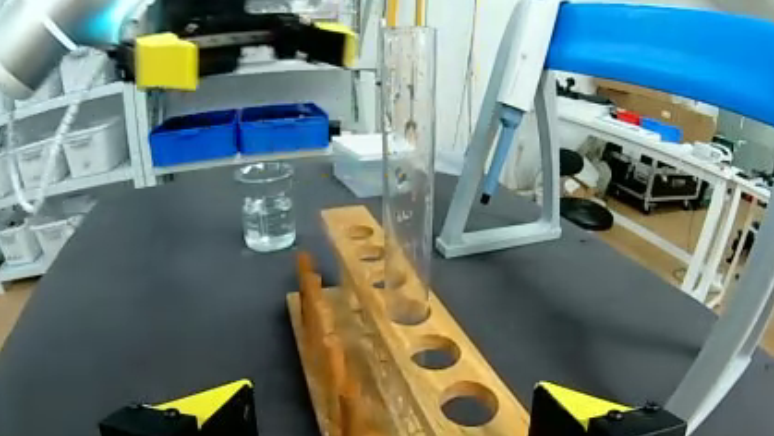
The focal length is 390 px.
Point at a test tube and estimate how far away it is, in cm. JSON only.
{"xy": [411, 48], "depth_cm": 11.9}
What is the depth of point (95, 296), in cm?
30.9
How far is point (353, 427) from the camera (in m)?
0.16
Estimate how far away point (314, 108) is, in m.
2.01
